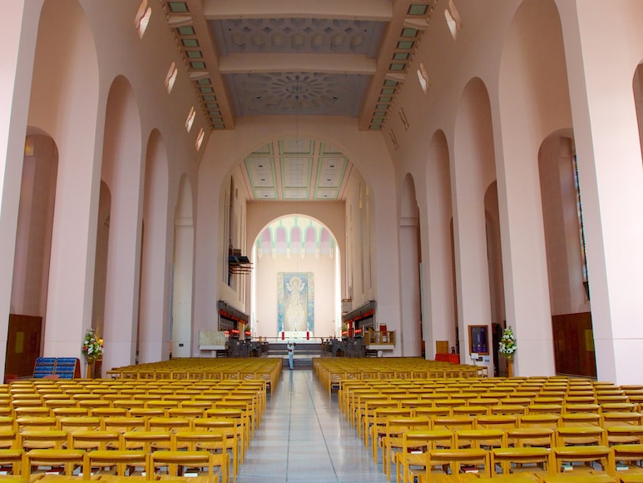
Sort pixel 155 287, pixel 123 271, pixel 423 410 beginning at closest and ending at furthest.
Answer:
pixel 423 410 < pixel 123 271 < pixel 155 287

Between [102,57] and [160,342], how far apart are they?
808 centimetres

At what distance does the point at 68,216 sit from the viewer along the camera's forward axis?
10.2 m

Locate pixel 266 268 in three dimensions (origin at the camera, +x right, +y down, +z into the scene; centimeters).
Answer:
(-432, 212, 4357)

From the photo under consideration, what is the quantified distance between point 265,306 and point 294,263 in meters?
4.01

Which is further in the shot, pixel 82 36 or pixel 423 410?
pixel 82 36

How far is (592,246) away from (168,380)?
659 centimetres

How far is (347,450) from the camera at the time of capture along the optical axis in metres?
5.75

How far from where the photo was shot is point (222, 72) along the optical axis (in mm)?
17653

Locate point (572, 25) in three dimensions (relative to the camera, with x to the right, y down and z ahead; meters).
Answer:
(3.87, -3.33, 8.74)

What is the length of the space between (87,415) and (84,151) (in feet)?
22.8

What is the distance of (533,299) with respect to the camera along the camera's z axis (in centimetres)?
1091

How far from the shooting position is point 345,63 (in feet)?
59.1

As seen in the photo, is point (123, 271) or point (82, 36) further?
point (123, 271)

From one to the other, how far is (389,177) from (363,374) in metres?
14.0

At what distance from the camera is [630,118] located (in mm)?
8323

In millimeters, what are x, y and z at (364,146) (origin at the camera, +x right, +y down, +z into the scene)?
(1786, -3959, 23230)

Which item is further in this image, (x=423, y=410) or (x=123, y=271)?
(x=123, y=271)

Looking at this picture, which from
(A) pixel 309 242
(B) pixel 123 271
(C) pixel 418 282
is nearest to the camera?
(B) pixel 123 271

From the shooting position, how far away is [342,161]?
2861 centimetres

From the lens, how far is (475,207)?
14.0 m

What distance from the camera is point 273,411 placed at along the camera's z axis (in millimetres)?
8823

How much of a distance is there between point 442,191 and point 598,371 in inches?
380
